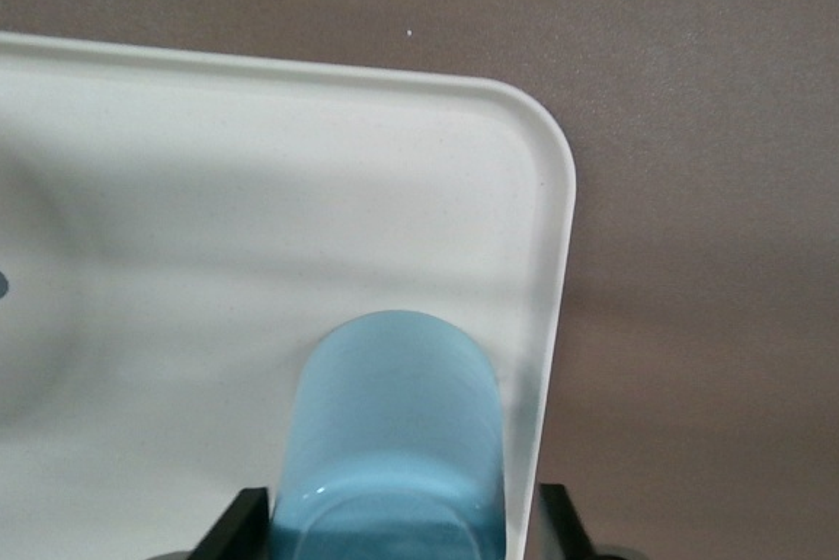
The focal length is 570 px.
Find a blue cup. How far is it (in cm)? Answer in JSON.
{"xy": [388, 544], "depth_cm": 12.5}
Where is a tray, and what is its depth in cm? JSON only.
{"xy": [185, 214], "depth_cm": 18.5}
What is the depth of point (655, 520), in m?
0.23
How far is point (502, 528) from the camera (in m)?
0.13
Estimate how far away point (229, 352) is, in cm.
19.8
